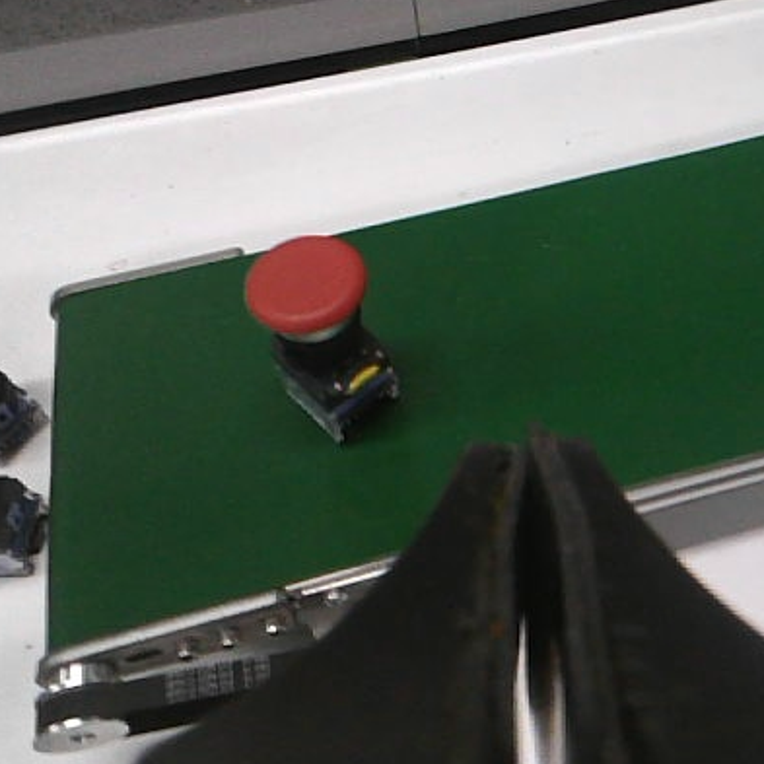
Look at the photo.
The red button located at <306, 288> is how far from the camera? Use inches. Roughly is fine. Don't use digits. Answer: Twelve inches
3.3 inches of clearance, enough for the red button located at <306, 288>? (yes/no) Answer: Yes
